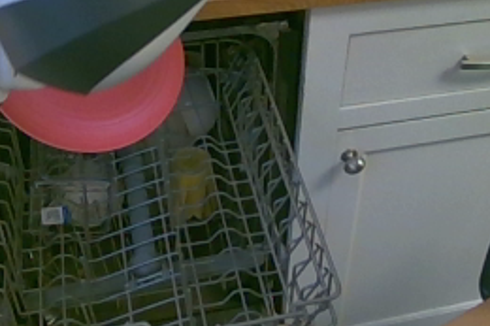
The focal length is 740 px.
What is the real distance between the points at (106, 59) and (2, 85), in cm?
19.9
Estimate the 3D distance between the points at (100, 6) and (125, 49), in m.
0.024
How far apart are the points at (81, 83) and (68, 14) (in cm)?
3.8
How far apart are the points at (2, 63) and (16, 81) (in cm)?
2.1
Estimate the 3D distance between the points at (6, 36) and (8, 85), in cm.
17.3
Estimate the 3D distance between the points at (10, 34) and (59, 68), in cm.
2.9
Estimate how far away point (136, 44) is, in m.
0.350
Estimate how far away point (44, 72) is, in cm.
35.2
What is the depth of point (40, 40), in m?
0.342
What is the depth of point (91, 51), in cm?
34.2
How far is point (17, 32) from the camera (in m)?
0.348
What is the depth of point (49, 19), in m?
0.339
